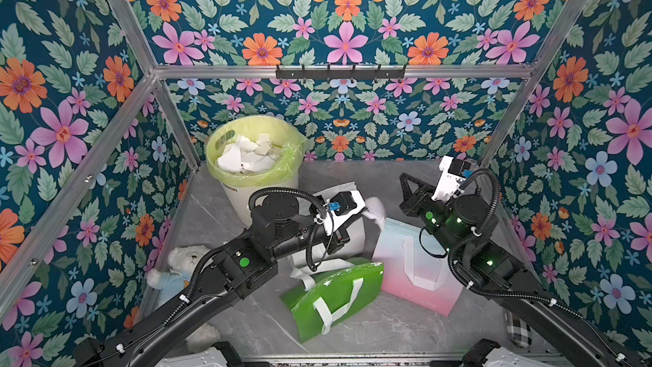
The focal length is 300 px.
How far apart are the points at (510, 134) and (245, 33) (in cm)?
97.1
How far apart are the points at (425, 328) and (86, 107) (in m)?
1.031
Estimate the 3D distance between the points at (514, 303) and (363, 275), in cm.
30.6
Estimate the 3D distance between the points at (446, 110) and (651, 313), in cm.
74.8
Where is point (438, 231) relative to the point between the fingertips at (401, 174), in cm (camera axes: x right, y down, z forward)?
4.2, 11.3, -10.9
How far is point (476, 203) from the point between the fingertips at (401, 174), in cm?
20.1
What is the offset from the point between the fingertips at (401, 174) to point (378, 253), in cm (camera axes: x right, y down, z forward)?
-3.2, 20.2, 11.8
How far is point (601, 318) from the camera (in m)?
0.760
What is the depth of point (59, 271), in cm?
65.7
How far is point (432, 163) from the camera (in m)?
1.238
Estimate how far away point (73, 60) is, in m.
0.682
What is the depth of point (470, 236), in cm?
48.7
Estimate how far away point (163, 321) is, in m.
0.419
